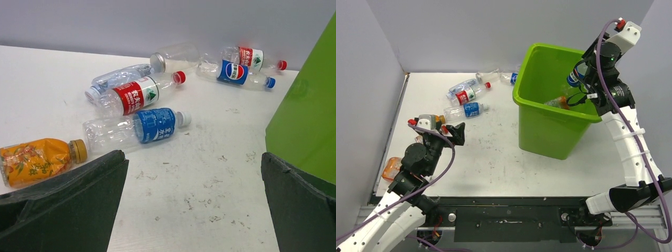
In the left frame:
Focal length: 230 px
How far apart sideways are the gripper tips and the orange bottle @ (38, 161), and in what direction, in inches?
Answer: Left by 9.6 inches
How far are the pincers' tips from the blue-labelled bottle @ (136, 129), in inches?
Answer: 12.8 inches
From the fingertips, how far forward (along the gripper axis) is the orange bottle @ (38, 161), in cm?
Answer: 9.8 centimetres
